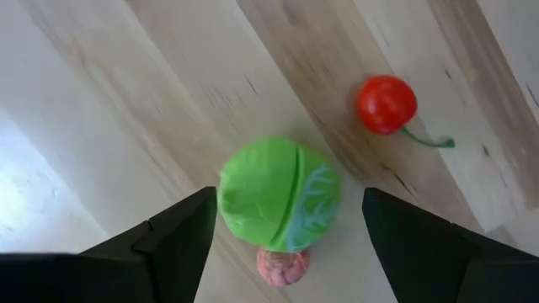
From this camera angle, which side of the red cherry seen at (386,104) should you search to find the green leafy ball: left or right? Answer: left
Suppose someone mistakenly exchanged the positions of the red cherry seen at (386,104) and the green leafy ball. Would the red cherry seen at (386,104) end up on the left or right of the green leafy ball from this camera's view? Answer: left
If the photo is trimmed a little at a time from the top, which of the red cherry seen at (386,104) or the green leafy ball gets cut off first? Answer: the red cherry
